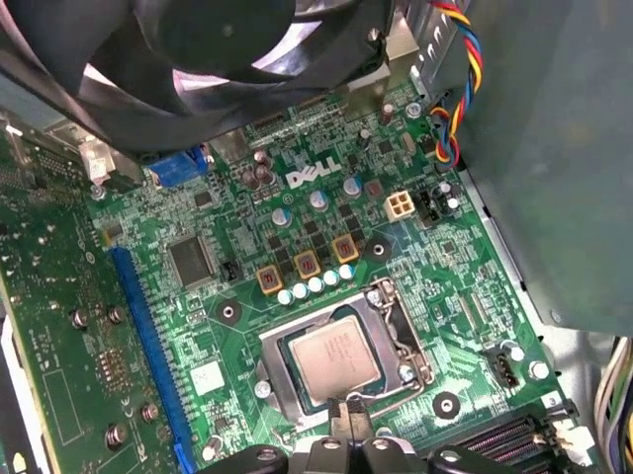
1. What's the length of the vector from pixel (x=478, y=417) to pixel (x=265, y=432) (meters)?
0.095
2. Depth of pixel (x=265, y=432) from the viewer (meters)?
0.173
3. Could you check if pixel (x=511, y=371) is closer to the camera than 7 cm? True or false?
false
